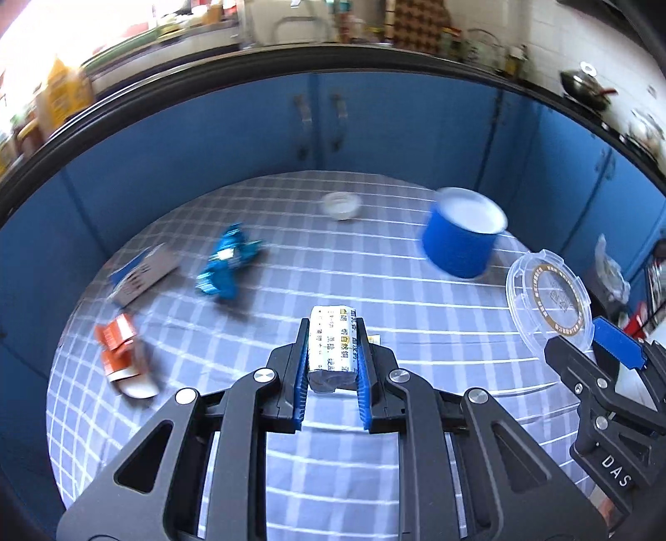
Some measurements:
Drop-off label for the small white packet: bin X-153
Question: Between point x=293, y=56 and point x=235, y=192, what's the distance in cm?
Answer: 21.4 cm

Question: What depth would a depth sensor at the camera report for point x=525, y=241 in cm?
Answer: 107.5 cm

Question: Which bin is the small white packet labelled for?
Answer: The small white packet goes to bin X-153.

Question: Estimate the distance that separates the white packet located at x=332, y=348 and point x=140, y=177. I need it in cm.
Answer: 32.8 cm

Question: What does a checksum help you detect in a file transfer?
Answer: It helps detect whether the data was corrupted or changed along the way.

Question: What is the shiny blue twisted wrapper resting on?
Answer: a checkered tablecloth

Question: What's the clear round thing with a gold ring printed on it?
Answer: a clear plastic lid

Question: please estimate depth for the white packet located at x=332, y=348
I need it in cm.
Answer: 9.1 cm

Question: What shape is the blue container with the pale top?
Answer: a cylinder

